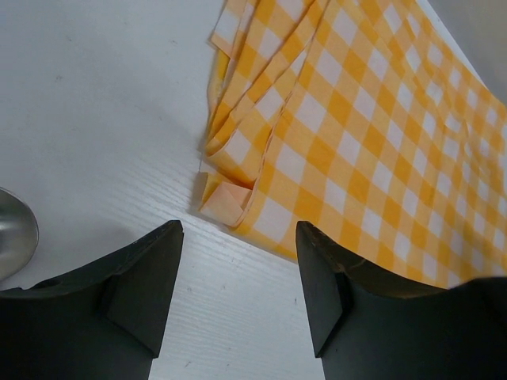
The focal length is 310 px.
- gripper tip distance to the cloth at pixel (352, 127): 18.0 cm
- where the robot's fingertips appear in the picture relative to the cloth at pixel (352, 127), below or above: below
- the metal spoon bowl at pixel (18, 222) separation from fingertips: 10.1 cm
